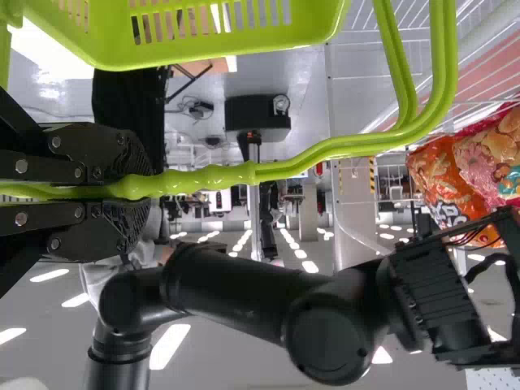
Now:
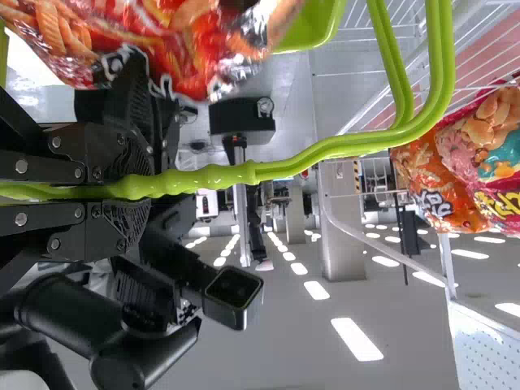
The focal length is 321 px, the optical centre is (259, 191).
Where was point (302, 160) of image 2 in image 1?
moved
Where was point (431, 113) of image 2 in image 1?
moved
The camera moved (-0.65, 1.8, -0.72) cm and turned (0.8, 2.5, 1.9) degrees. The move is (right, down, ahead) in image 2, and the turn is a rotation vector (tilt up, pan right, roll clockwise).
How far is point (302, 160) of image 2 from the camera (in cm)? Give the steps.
Same point in image 1: it moved, so can't triangulate
Estimated depth ≈ 16.3 cm
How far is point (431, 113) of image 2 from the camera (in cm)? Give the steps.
Same point in image 1: it moved, so can't triangulate
Estimated depth ≈ 15.4 cm
